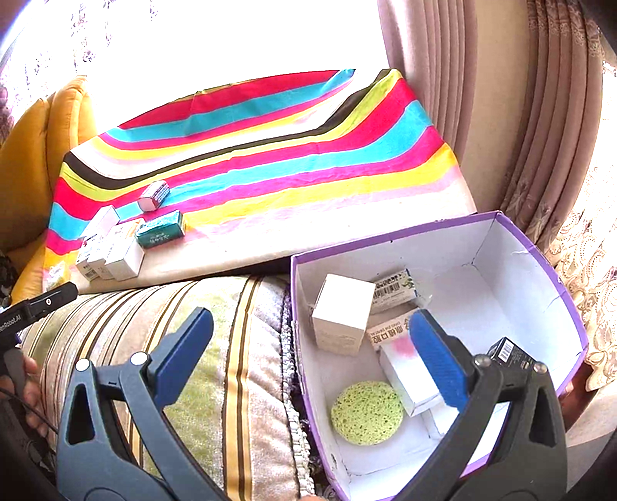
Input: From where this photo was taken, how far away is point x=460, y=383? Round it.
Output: That's 2in.
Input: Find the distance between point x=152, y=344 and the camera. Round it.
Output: Point x=152, y=344 sits about 5in away.
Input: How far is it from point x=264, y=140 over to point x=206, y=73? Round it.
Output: Roughly 15in in a straight line.
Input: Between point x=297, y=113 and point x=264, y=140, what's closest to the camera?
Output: Closer: point x=264, y=140
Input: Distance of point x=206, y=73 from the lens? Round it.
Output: Maybe 23in.
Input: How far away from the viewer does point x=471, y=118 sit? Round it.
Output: 21in or so.
